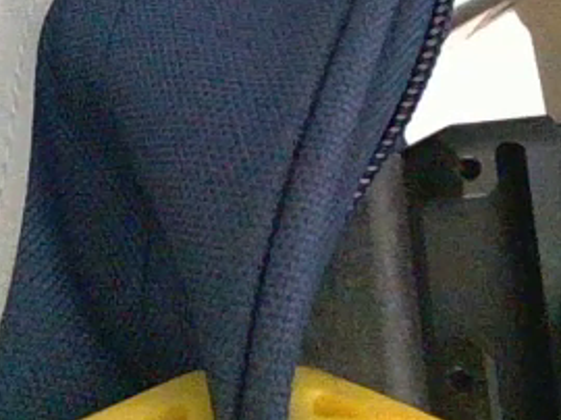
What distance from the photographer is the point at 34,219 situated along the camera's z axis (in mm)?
110

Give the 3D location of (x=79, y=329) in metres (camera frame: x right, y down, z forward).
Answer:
(-0.026, 0.015, 0.108)

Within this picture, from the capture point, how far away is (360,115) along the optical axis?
0.088m

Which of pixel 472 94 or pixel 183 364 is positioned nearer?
pixel 183 364

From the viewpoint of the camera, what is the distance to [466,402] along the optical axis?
0.111 meters

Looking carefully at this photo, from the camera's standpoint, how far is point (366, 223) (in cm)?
10.8

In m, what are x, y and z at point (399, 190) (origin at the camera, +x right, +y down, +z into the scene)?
(0.016, -0.003, 0.111)

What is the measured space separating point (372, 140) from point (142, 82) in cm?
2.9

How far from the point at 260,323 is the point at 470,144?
1.65 inches

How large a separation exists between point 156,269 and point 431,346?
39mm

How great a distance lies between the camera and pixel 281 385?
3.06 inches

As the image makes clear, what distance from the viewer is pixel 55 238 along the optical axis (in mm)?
110

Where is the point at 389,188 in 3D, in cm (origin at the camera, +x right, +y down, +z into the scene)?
(1.4, -0.3, 11.0)

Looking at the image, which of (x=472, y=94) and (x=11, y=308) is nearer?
(x=11, y=308)

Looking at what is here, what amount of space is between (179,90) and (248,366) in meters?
0.034

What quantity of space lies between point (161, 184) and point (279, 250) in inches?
0.72

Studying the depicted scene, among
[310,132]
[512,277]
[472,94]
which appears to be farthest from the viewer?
[472,94]

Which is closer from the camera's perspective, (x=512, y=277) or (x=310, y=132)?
(x=310, y=132)

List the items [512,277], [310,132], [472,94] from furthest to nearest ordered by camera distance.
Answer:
[472,94] → [512,277] → [310,132]

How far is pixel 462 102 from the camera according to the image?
406 millimetres

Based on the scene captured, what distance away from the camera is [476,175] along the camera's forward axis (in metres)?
0.109

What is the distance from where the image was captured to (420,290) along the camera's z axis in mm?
113

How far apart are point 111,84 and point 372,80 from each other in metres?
0.033
